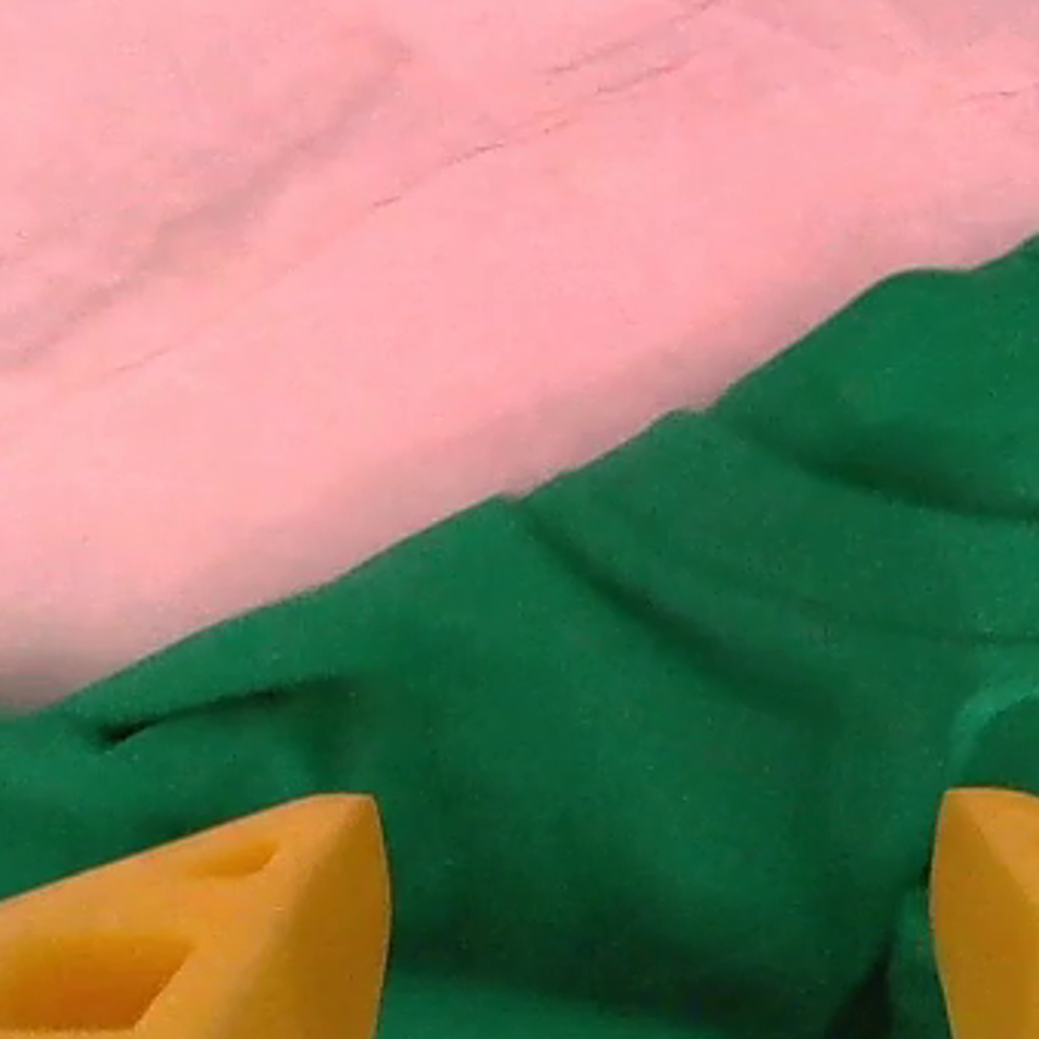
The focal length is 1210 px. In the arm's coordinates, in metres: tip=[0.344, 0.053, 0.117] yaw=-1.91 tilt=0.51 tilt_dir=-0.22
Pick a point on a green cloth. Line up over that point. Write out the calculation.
Green cloth: at (1031, 528)
Going straight down, the gripper lands at: (693, 675)
Error right in the image ≈ 0.048 m
Error up in the image ≈ 0.021 m
Image right, in the arm's axes = (cos(yaw), sin(yaw)) = (cos(-1.91), sin(-1.91)) = (-0.333, -0.943)
Image up, in the arm's axes = (-sin(yaw), cos(yaw)) = (0.943, -0.333)
Move = error right × image right + error up × image up = 0.048 × (-0.333, -0.943) + 0.021 × (0.943, -0.333) = (0.004, -0.052) m
Goal = tip + move = (0.344, 0.053) + (0.004, -0.052) = (0.348, 0.001) m
Length of the move = √(0.004² + (-0.052)²) = 0.052 m
Lined up before the move (within 0.02 m)? 0.052 ≥ 0.02, so no
